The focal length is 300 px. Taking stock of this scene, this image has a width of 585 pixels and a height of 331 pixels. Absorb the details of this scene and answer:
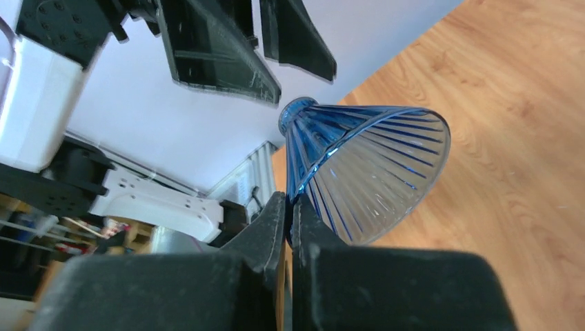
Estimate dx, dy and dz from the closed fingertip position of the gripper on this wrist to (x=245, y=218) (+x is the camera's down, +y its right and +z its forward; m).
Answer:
(0.088, -0.080, 0.427)

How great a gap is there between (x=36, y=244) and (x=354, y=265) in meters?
5.136

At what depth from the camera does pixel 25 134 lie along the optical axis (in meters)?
0.325

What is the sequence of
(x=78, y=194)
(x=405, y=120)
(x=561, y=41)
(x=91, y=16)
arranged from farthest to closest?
(x=561, y=41) > (x=78, y=194) > (x=91, y=16) > (x=405, y=120)

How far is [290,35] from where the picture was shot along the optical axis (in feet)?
0.747

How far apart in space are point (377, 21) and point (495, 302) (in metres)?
0.697

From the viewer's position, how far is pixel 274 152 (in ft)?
2.601

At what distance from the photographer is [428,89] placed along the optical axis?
1.774ft

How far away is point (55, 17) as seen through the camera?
24.4 cm

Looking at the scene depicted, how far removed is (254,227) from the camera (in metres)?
0.097

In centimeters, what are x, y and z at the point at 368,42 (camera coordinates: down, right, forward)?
(-27.1, 17.5, 65.8)

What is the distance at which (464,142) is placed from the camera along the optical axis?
1.468 feet

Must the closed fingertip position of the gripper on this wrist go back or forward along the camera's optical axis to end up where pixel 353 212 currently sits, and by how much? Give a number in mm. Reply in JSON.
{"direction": "forward", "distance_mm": 35}

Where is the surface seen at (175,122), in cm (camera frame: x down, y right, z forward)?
(-10.4, -28.7, 74.4)

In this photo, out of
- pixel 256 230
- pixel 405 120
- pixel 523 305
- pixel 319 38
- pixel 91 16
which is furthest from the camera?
pixel 523 305

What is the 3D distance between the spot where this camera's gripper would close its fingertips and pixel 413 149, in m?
0.080

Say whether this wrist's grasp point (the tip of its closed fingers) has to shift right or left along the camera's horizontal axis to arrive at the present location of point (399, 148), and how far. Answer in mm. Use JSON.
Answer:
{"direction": "right", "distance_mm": 68}

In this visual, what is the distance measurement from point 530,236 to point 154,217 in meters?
0.510

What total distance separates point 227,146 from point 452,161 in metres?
0.566

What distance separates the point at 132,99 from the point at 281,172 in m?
0.387

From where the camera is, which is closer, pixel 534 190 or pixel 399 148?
pixel 399 148

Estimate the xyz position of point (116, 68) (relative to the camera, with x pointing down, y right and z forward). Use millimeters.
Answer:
(-204, -370, 627)

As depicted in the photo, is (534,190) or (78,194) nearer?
(534,190)

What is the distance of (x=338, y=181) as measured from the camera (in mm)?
189

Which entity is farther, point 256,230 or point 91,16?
point 91,16

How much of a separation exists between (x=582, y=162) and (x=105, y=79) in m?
0.821

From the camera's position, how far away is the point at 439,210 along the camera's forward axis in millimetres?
426
